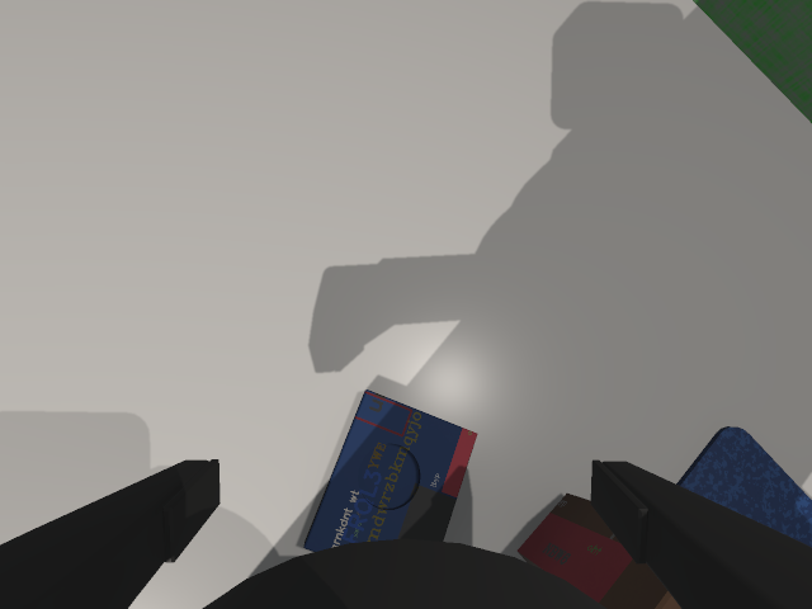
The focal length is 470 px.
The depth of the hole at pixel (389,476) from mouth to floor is 0.3 centimetres.
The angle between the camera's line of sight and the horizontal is 74 deg.
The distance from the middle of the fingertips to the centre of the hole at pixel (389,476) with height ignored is 0.6 centimetres.
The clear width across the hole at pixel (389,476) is 2.4 centimetres.
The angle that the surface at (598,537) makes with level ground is 90 deg.
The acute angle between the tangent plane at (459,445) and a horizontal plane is 0 deg.
